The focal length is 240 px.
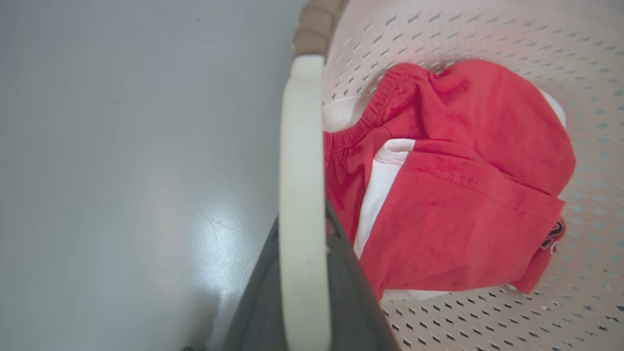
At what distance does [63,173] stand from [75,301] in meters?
0.184

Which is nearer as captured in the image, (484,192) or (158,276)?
(484,192)

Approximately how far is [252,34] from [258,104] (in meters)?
0.113

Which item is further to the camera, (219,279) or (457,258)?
(219,279)

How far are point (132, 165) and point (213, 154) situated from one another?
0.378 feet

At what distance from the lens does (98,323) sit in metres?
0.327

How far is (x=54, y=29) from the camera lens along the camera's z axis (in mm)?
313

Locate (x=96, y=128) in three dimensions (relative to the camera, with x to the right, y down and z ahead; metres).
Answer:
(-0.308, -0.060, 0.331)

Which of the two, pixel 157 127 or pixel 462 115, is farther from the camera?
pixel 157 127

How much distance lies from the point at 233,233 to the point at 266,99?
22.3 cm

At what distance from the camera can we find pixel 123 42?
0.334 m

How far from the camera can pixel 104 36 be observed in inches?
12.93

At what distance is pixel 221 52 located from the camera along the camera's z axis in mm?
366

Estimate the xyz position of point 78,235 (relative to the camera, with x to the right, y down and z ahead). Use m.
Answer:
(-0.332, 0.093, 0.326)

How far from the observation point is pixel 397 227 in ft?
0.551

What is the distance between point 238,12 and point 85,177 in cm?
33.5

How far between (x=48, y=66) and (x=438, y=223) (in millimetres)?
520

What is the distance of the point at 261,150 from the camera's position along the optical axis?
384 mm

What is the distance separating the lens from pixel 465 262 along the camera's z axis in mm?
172

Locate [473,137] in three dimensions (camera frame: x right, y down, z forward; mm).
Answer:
(125, -25, 179)

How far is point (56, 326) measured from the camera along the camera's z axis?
31.4 centimetres
